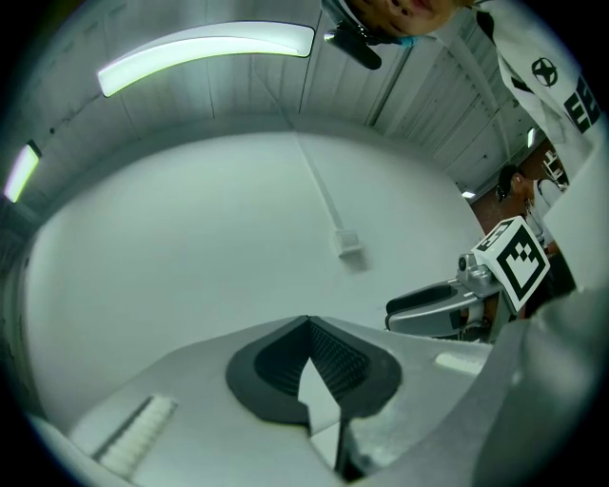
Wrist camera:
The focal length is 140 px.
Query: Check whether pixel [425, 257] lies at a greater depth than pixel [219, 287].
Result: yes
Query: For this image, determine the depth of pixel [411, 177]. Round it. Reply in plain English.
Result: Looks like 36 inches.
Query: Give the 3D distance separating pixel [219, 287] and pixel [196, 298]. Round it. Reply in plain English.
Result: Close to 3 inches.
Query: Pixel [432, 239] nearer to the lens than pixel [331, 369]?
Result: no
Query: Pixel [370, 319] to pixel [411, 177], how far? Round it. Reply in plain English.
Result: Approximately 43 inches.
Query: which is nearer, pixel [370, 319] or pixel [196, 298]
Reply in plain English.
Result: Pixel [196, 298].
